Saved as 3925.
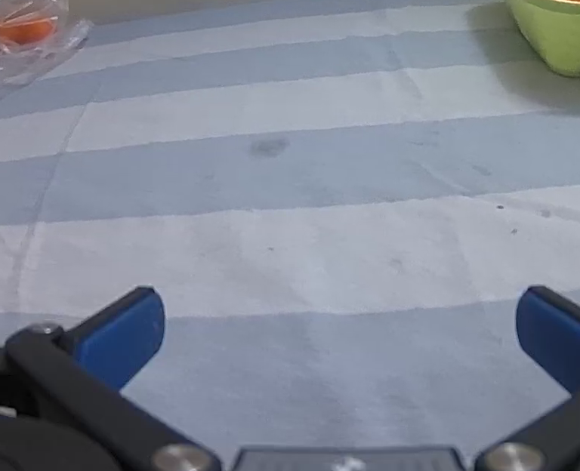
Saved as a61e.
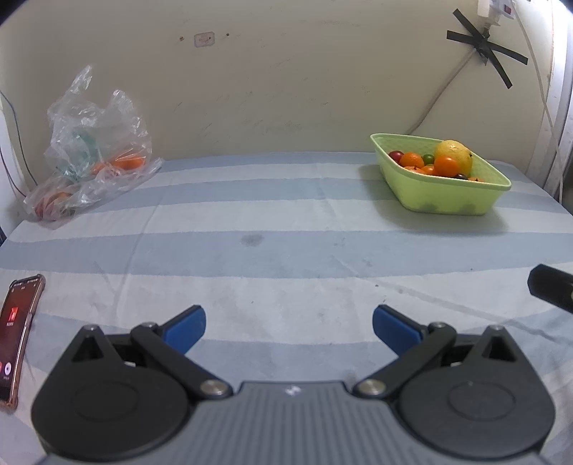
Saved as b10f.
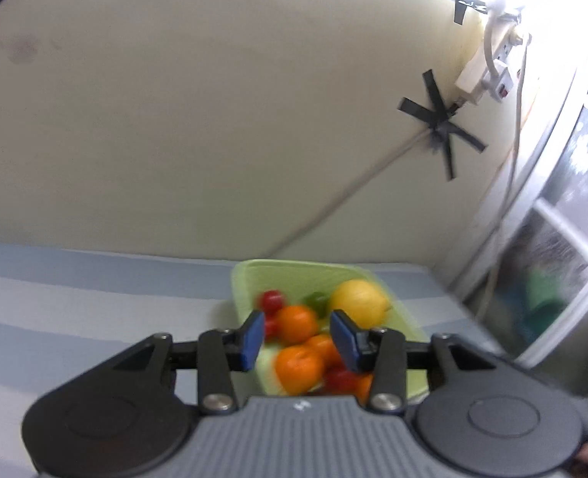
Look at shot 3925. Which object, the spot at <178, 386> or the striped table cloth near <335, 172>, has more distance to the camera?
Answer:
The striped table cloth near <335, 172>.
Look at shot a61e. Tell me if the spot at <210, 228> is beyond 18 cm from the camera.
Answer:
Yes.
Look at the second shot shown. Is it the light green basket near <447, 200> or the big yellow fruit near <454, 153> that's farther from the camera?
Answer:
The big yellow fruit.
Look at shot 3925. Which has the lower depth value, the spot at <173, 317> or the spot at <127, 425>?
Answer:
The spot at <127, 425>.
